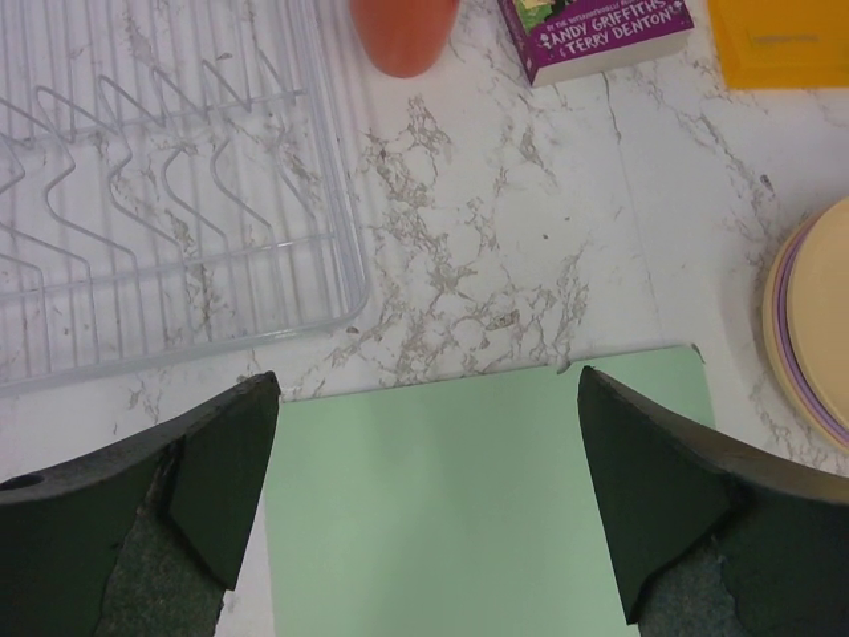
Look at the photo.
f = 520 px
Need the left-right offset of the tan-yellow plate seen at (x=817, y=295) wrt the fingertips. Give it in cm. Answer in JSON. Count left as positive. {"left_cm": -28.4}
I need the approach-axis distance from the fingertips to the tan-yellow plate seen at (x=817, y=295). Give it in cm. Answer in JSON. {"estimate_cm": 17.2}
